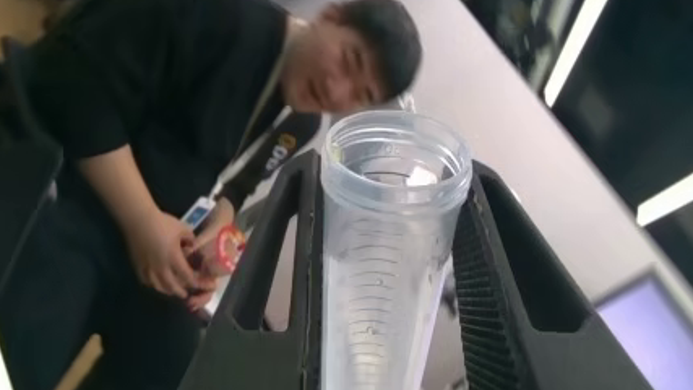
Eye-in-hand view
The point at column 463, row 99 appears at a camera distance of 127.0 in.
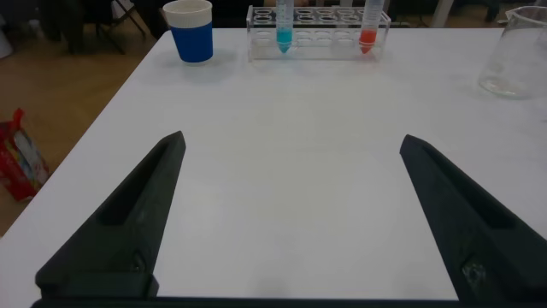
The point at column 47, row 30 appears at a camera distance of 84.2 in.
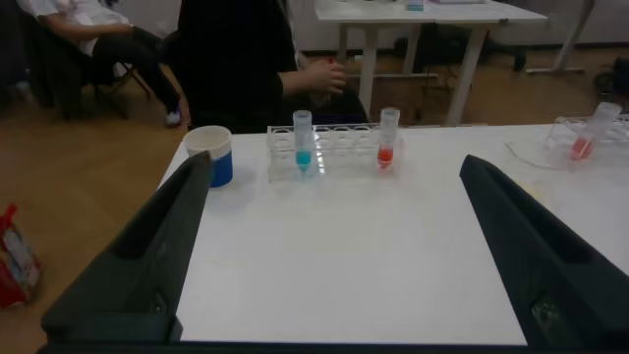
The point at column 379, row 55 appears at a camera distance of 131.1 in.
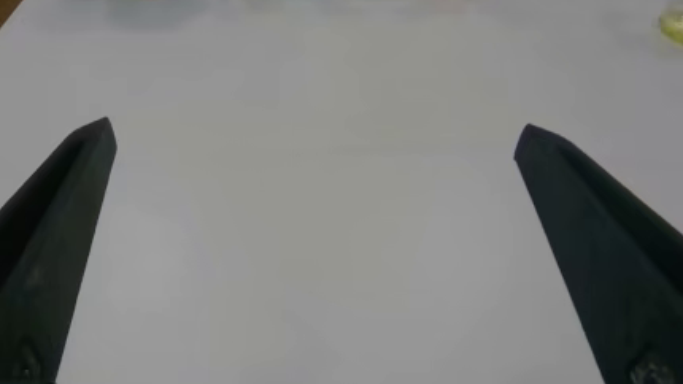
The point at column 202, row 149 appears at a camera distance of 12.6 in.
